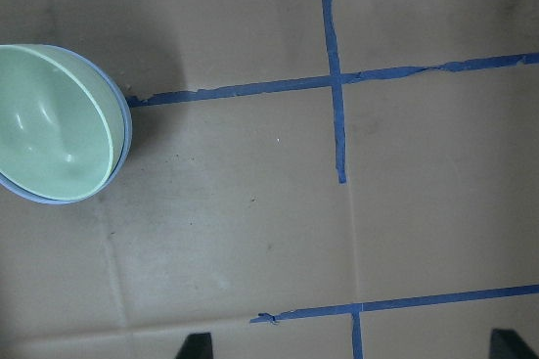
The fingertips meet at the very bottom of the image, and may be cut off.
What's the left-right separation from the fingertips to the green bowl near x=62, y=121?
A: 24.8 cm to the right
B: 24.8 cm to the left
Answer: B: 24.8 cm to the left
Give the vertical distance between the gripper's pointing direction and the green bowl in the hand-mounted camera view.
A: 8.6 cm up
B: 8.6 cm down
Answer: A: 8.6 cm up
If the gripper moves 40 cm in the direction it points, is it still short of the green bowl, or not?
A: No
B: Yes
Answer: A: No
